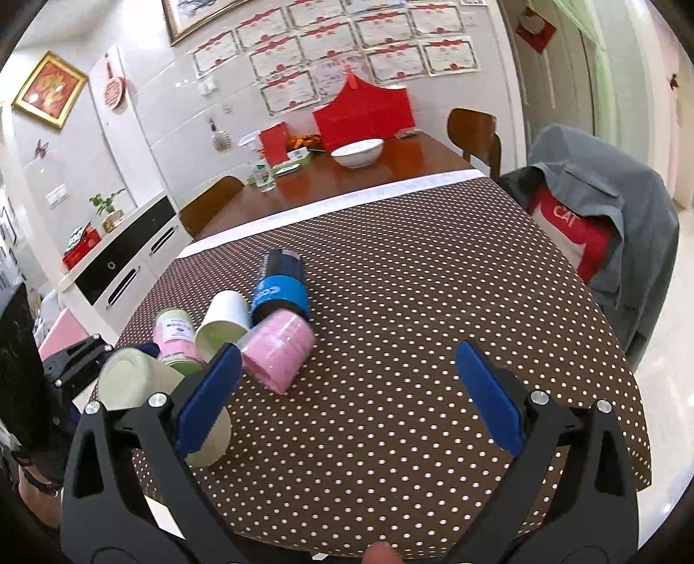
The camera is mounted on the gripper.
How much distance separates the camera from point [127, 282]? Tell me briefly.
Somewhere near 104.9 centimeters.
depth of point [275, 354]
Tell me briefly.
22.9 centimeters.
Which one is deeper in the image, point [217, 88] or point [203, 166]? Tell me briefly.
Point [203, 166] is deeper.
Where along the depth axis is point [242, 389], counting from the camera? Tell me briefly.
It's roughly 26.5 centimeters from the lens.
